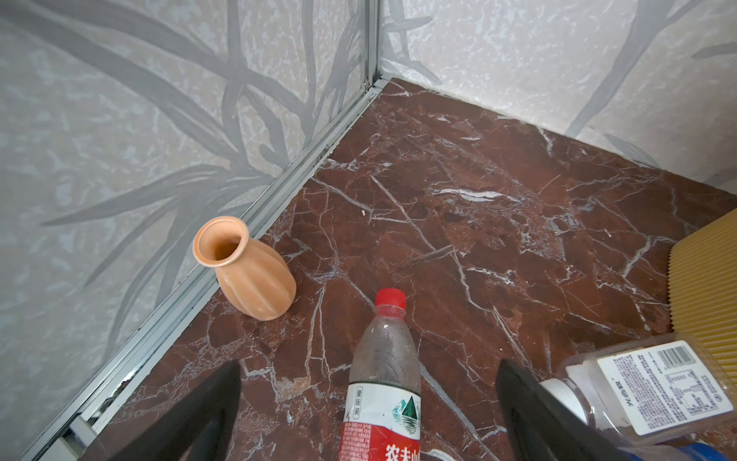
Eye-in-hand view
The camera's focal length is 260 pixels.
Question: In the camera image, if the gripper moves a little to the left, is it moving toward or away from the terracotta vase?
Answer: toward

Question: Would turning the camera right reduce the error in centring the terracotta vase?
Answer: no

